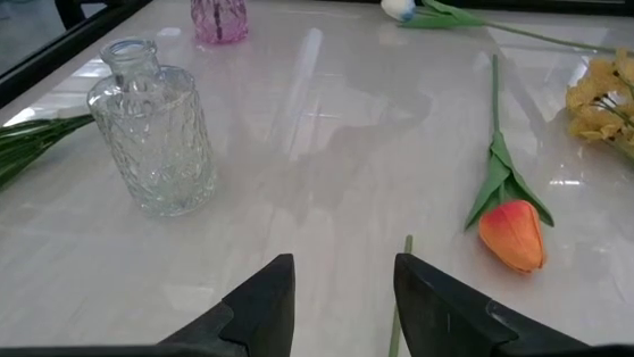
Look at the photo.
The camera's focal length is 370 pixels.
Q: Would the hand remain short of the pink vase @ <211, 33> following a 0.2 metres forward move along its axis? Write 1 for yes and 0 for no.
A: 1
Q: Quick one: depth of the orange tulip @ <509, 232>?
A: 0.216 metres
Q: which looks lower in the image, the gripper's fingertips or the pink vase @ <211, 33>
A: the gripper's fingertips
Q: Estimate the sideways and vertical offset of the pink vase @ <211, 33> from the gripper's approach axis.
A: 0.133 metres to the left, 0.105 metres up
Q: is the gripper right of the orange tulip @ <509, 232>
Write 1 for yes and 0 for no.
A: 0
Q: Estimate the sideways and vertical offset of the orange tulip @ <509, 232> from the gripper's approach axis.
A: 0.107 metres to the right, 0.031 metres down
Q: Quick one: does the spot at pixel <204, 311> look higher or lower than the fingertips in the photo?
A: lower
